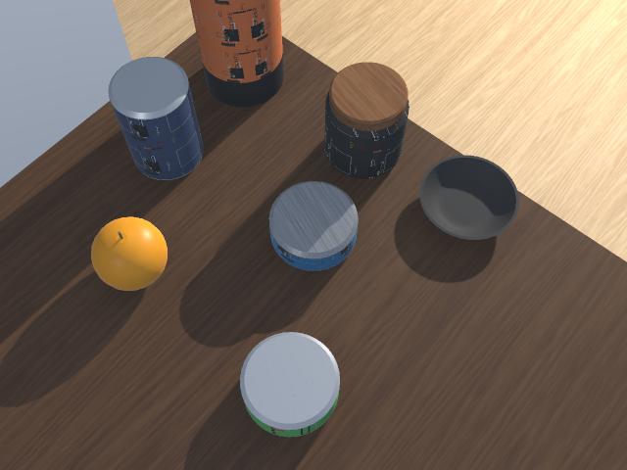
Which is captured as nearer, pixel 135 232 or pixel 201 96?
pixel 135 232

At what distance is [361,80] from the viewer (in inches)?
26.56

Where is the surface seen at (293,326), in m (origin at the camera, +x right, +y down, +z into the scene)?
(-0.019, 0.085, 0.660)

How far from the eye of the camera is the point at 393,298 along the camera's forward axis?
67.4 cm

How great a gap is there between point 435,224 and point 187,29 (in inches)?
55.66

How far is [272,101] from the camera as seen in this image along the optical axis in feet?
2.574

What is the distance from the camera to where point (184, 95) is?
2.142 feet

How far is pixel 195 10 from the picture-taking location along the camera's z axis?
68.0 centimetres

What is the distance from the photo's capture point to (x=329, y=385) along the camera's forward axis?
1.963ft

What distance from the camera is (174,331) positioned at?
0.658m

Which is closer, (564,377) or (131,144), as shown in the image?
(564,377)

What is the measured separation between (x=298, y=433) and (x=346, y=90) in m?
0.314

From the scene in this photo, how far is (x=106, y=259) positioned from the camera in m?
0.629

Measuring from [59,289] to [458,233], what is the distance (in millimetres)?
388

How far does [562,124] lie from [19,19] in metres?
1.285

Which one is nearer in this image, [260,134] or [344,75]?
[344,75]

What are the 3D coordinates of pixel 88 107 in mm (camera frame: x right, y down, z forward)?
(-385, -219, 1220)
